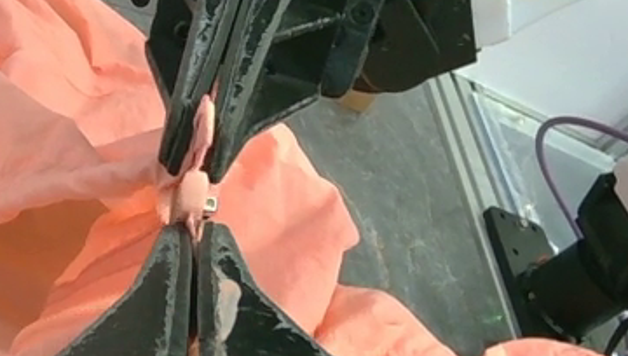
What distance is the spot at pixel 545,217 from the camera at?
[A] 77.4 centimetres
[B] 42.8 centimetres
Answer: [A]
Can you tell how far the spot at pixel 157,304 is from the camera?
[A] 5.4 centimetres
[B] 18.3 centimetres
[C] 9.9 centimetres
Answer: [C]
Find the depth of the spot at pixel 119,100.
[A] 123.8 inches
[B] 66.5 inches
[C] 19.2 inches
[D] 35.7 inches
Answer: [C]
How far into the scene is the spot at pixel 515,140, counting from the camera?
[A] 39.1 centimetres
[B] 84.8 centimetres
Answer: [B]
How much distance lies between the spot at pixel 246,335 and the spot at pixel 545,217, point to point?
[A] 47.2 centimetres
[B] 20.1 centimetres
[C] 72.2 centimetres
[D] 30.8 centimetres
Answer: [C]
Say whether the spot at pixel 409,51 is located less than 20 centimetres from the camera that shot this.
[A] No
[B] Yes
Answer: [A]
